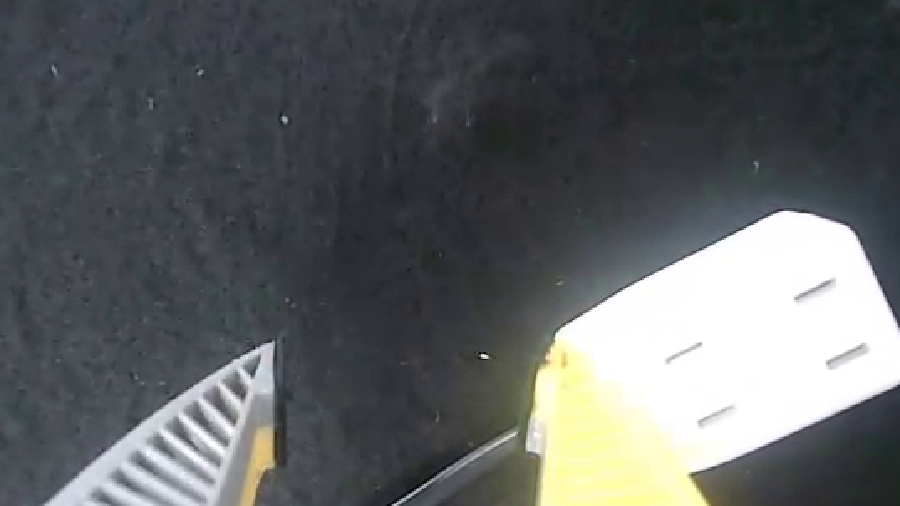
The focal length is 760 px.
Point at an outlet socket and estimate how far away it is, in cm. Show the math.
Pixel: (750, 330)
Opposite edges: (648, 393), (877, 278)
Size in pixels = √((877 − 648)² + (393 − 278)²) = 256 px
Physical size ≈ 4.0 cm
Distance = focal length × physical size / size in pixels = 760 × 4.0 / 256 = 11.9 cm
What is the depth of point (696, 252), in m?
0.141
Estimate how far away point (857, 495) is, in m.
0.144
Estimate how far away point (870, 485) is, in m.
0.144
